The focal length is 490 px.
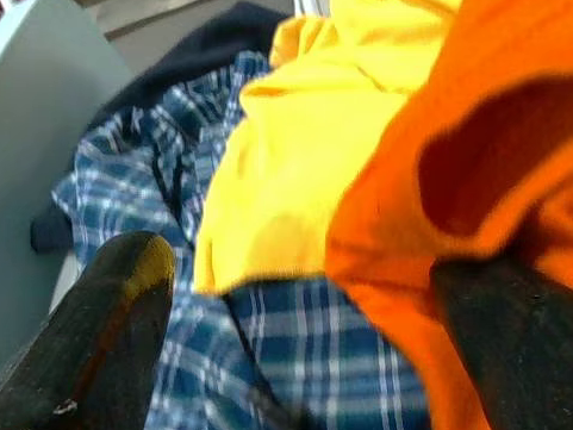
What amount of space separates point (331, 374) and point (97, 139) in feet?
0.517

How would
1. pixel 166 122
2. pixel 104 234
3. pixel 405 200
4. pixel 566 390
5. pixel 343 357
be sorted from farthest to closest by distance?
pixel 166 122
pixel 104 234
pixel 343 357
pixel 405 200
pixel 566 390

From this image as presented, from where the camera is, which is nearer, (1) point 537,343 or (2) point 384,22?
(1) point 537,343

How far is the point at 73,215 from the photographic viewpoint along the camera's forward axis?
222 mm

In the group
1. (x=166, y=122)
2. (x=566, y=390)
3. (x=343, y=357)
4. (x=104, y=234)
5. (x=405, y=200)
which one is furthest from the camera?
(x=166, y=122)

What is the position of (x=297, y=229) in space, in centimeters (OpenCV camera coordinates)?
(0.4, 0.5, 15.7)

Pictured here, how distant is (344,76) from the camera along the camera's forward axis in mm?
217

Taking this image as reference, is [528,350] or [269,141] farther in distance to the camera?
[269,141]

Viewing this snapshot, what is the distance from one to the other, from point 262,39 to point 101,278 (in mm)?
231

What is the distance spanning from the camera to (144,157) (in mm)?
224

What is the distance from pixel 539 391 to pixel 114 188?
17.3 cm

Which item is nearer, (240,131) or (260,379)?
(260,379)

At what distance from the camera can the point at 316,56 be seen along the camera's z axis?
240 mm

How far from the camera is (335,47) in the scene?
0.238 metres

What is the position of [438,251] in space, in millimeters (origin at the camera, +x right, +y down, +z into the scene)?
(29, 7, 90)

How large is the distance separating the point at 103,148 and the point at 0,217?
0.066 meters

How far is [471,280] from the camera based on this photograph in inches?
3.36

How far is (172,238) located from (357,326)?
0.082m

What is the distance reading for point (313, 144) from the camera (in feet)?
0.614

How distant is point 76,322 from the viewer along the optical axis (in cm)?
6.6

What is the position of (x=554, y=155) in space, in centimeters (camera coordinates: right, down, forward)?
(4.6, -1.0, 8.3)

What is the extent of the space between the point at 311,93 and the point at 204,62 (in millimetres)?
88

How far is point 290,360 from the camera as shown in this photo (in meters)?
0.137
